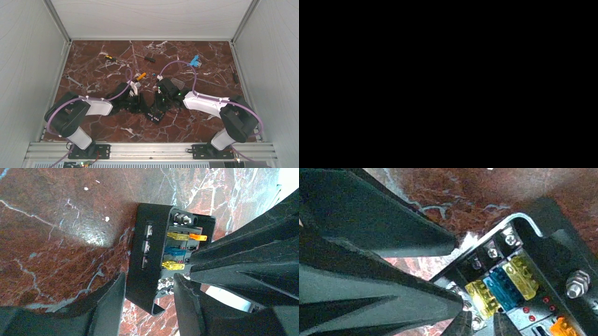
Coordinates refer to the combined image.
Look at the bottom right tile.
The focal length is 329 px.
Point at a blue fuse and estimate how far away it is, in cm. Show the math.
Position in the image: (502, 288)
Opposite edges: (491, 272), (516, 307)
Span in pixels = √((516 - 491)² + (307 - 272)²) = 43 px
Physical span ≈ 2.0 cm
Distance from the camera = focal length · physical span / span in pixels = 329 · 2.0 / 43 = 15.3 cm
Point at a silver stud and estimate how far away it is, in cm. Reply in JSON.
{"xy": [578, 282], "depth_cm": 14.3}
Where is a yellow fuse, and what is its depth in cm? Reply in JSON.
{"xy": [482, 298], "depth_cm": 15.6}
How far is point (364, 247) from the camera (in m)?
0.174
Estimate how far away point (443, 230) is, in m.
0.177
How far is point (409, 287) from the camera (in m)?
0.134
